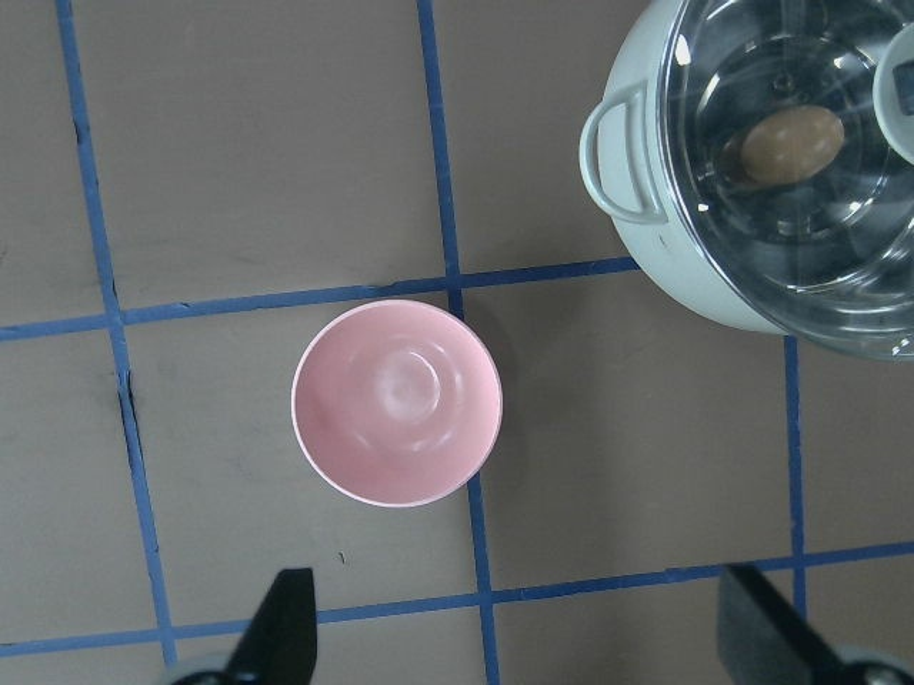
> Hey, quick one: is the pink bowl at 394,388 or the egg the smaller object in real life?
The egg.
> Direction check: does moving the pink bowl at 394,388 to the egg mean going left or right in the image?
Right.
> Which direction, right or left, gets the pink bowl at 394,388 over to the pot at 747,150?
Right.
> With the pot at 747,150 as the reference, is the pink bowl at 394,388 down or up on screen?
Down.
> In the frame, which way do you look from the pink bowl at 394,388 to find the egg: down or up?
Up.
